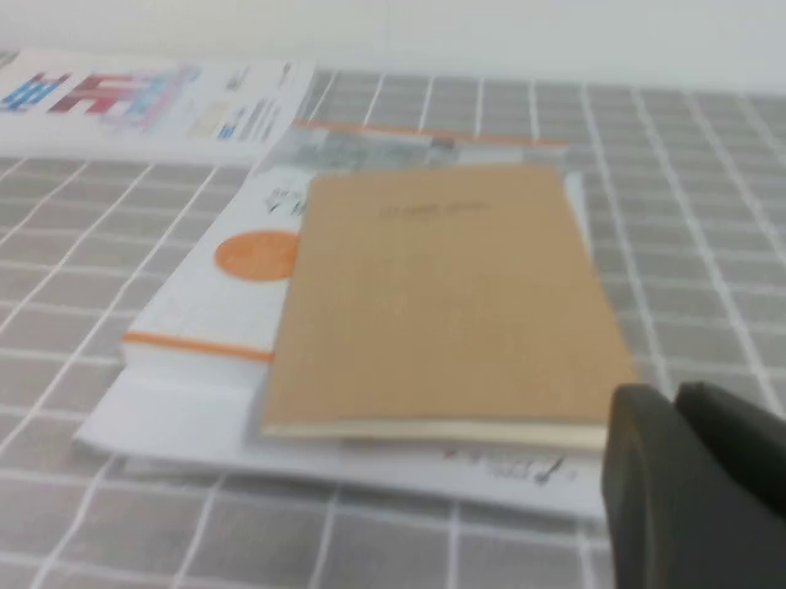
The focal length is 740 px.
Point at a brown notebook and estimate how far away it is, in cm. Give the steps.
Location: (448, 313)
Opposite edges: (287, 295), (611, 309)
Size in the image = √((611 - 287)² + (309 - 295)²) = 324 px
Actual size ≈ 14.7 cm
Distance = focal length · actual size / size in the image = 740 · 14.7 / 324 = 33.6 cm
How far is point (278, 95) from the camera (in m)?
0.683
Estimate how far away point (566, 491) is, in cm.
28.5
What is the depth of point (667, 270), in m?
0.454
